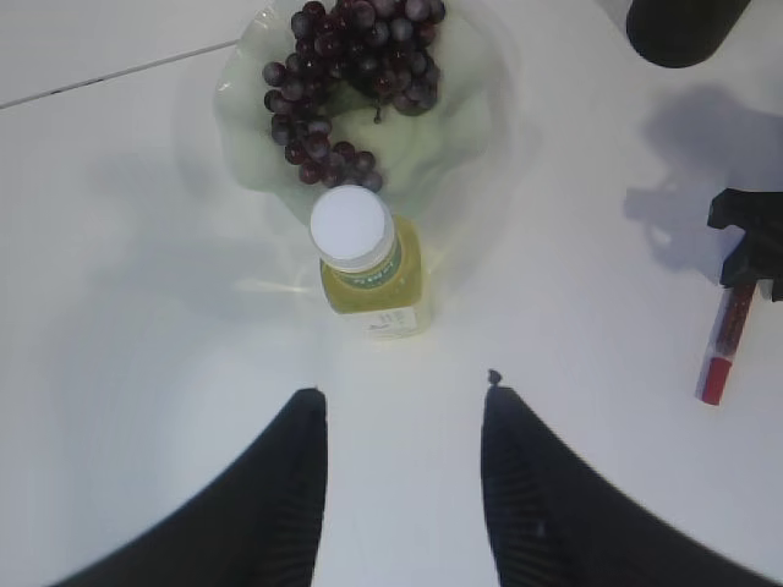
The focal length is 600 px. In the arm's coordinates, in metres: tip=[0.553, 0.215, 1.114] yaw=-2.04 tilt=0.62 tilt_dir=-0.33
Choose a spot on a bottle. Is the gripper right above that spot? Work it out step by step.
Bottle: pixel (373, 278)
Spot straight below the gripper: (443, 427)
Offset right in the picture ≈ -0.033 m
Offset up in the picture ≈ 0.078 m
Picture right, in the arm's axes = (cos(yaw), sin(yaw)) = (cos(-2.04), sin(-2.04)) = (-0.452, -0.892)
Picture up, in the arm's axes = (-sin(yaw), cos(yaw)) = (0.892, -0.452)
Move = offset right × picture right + offset up × picture up = -0.033 × (-0.452, -0.892) + 0.078 × (0.892, -0.452) = (0.084, -0.006) m
New position = tip + move = (0.553, 0.215) + (0.084, -0.006) = (0.637, 0.209) m
Length of the move = √(0.084² + (-0.006)²) = 0.084 m
Lined up (within 0.02 m)? 0.084 ≥ 0.02, so no
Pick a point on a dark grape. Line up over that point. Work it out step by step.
Dark grape: pixel (311, 171)
Spot straight below the gripper: (443, 427)
Offset right in the picture ≈ -0.104 m
Offset up in the picture ≈ 0.202 m
Picture right, in the arm's axes = (cos(yaw), sin(yaw)) = (cos(-2.04), sin(-2.04)) = (-0.452, -0.892)
Picture up, in the arm's axes = (-sin(yaw), cos(yaw)) = (0.892, -0.452)
Move = offset right × picture right + offset up × picture up = -0.104 × (-0.452, -0.892) + 0.202 × (0.892, -0.452) = (0.227, 0.001) m
New position = tip + move = (0.553, 0.215) + (0.227, 0.001) = (0.780, 0.216) m
Length of the move = √(0.227² + 0.001²) = 0.227 m
Lined up already (within 0.02 m)? 0.227 ≥ 0.02, so no
